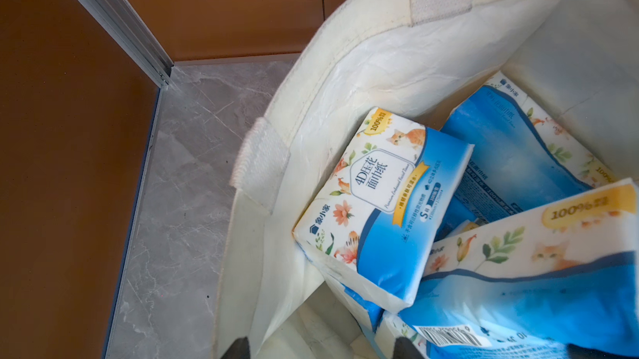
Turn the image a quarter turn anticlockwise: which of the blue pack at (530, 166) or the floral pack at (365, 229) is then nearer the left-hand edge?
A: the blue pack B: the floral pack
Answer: A
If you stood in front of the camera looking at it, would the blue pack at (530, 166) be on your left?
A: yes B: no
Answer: A
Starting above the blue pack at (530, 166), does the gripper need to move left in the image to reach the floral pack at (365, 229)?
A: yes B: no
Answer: A
